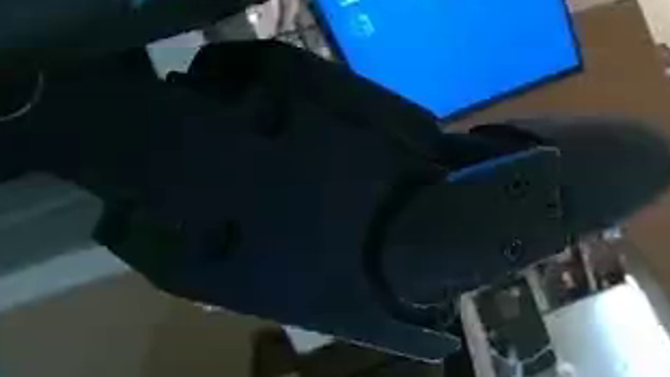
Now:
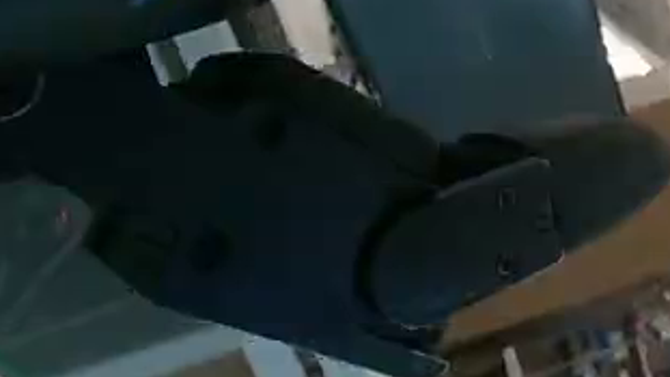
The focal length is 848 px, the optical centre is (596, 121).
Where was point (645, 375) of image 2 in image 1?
[587, 276]
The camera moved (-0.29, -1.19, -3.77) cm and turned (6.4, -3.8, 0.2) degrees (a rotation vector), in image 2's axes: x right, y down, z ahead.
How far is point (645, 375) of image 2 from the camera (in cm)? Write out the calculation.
In image 1: (587, 276)
Lens distortion: small
Corrected for the turn = (587, 276) rotated by (-6.4, 3.8, -0.2) degrees = (645, 377)
Parallax in y = 377 − 375 = 2 px, too small to triangulate
Estimated depth ≈ 349.3 cm
